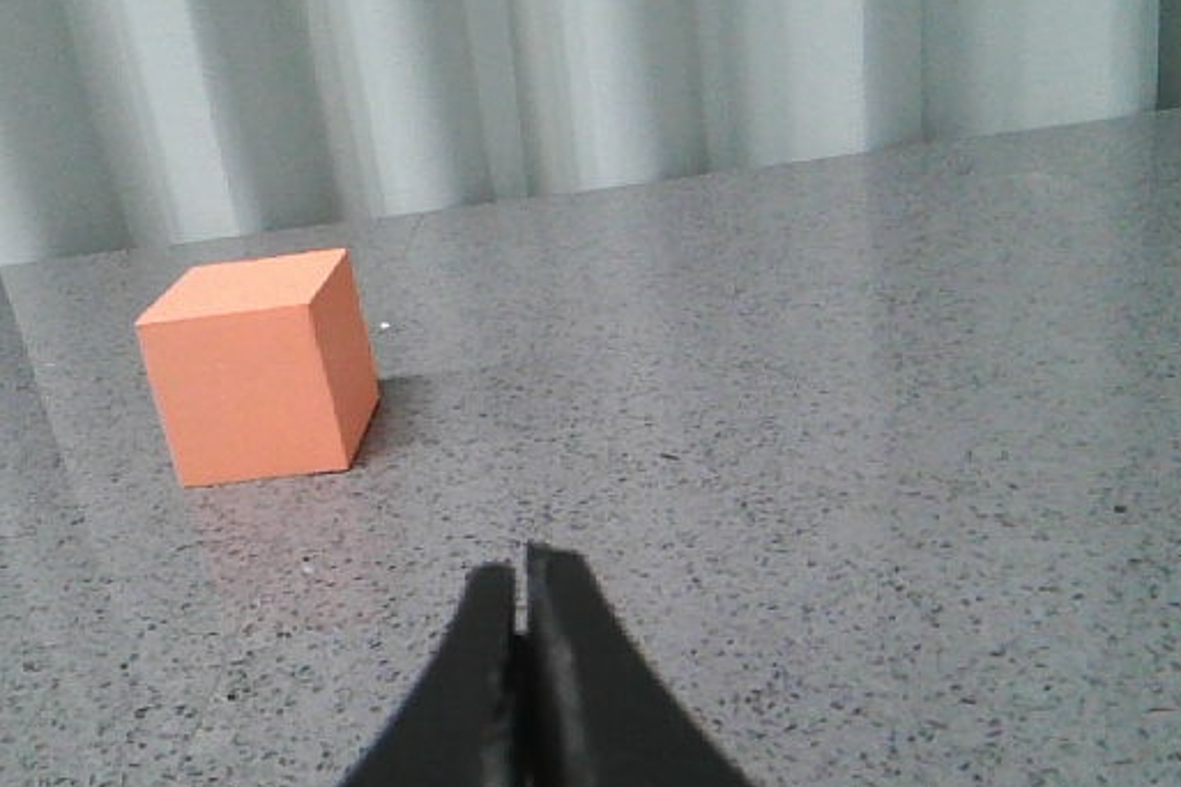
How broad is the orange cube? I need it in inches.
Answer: Probably around 3.2 in.
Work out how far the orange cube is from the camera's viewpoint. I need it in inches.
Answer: Depth: 14.9 in.
